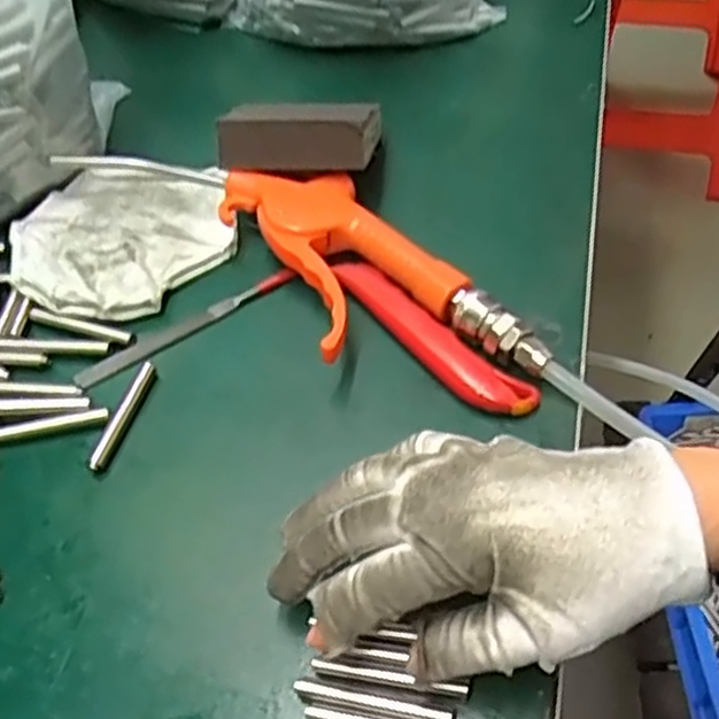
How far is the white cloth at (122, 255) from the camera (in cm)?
42.9
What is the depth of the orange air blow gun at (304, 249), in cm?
40.7
